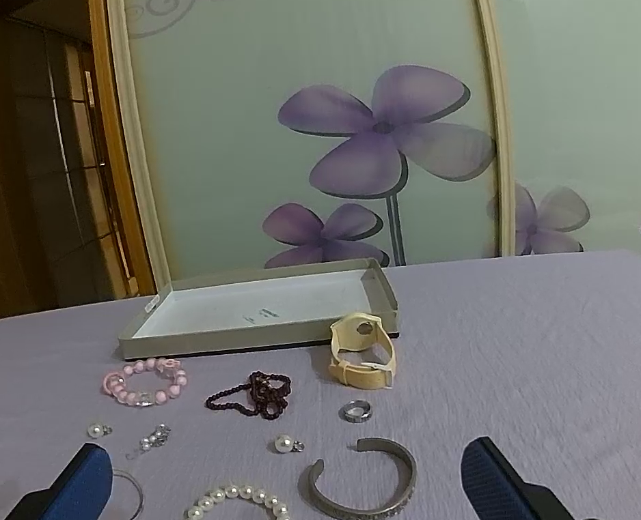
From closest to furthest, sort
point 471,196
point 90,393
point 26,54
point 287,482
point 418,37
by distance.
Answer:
point 287,482, point 90,393, point 418,37, point 471,196, point 26,54

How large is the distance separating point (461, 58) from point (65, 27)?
265.3 cm

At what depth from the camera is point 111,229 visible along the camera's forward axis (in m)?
2.864

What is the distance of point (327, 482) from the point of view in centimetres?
23.5

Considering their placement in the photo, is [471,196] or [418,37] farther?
[471,196]

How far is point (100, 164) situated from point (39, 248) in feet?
3.844

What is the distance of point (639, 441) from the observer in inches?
8.48

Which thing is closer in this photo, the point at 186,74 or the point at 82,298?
the point at 186,74

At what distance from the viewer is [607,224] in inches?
39.12

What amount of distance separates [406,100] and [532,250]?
0.500 meters

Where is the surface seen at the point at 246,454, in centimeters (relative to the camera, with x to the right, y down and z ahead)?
(-5.1, 13.4, 26.6)

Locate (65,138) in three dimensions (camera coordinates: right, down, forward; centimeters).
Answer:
(-160.0, -84.4, 227.7)

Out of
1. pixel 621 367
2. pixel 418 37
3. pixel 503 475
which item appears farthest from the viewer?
pixel 418 37

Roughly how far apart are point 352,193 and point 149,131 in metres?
0.481

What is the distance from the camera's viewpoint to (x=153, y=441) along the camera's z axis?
282mm

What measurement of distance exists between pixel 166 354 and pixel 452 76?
82.4cm

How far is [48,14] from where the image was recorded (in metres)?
1.829

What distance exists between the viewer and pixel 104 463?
9.1 cm

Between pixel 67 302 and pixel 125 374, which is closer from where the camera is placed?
pixel 125 374

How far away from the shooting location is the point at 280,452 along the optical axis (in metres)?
0.266

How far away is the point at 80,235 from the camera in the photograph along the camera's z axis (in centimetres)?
235.6

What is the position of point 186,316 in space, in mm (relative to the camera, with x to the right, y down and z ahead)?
(-171, 71, 517)

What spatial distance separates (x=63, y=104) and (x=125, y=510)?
2830 millimetres
